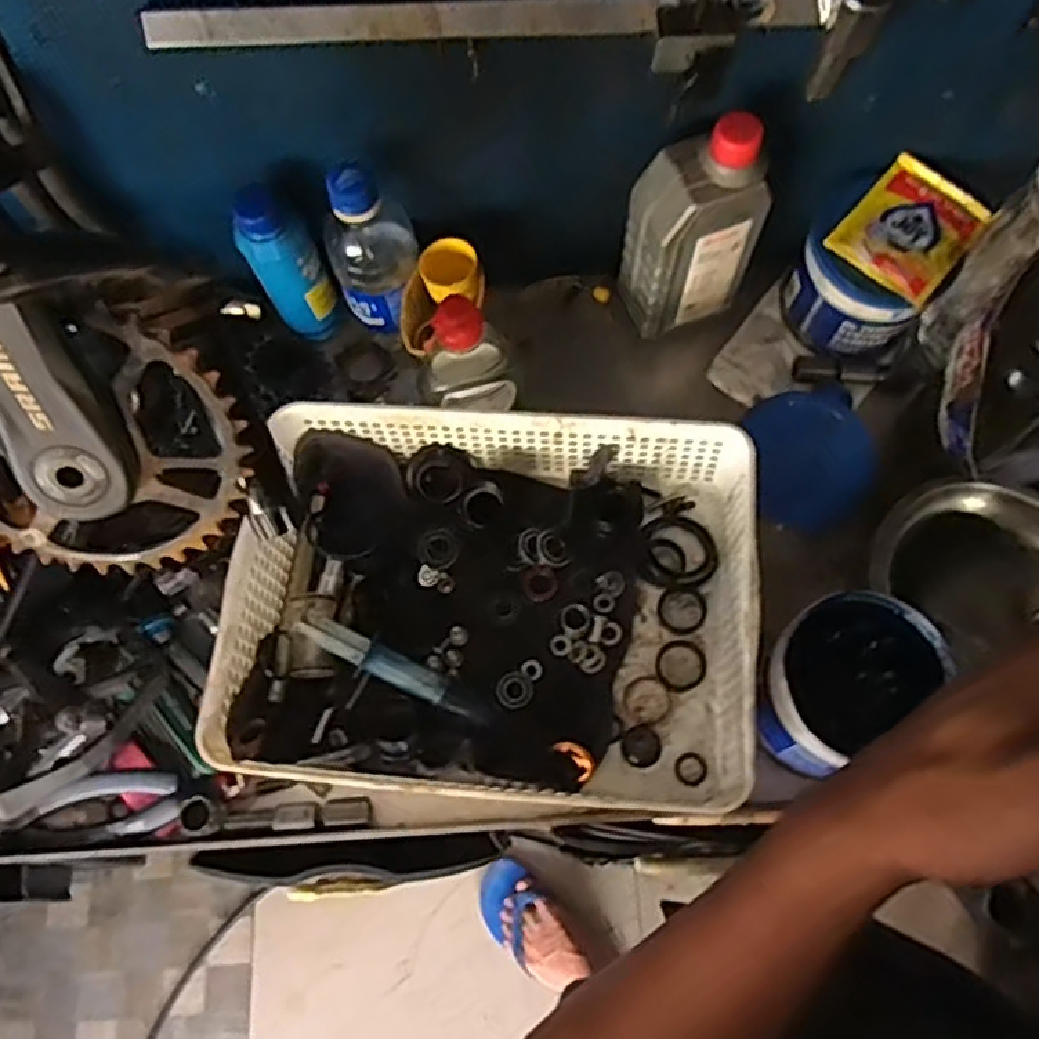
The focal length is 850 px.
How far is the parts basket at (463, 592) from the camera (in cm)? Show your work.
Endpoints: (218, 618), (762, 614)
Actual size ≈ 36.5 cm
Size in pixels = √((762 - 218)² + (618 - 614)²) = 544 px
Distance = focal length × actual size / size in pixels = 850 × 36.5 / 544 = 57.0 cm
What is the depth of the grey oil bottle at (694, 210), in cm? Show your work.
Endpoints: (738, 110), (648, 339)
Actual size ≈ 17.3 cm
Size in pixels = √((738 - 648)² + (339 - 110)²) = 246 px
Distance = focal length × actual size / size in pixels = 850 × 17.3 / 246 = 59.8 cm
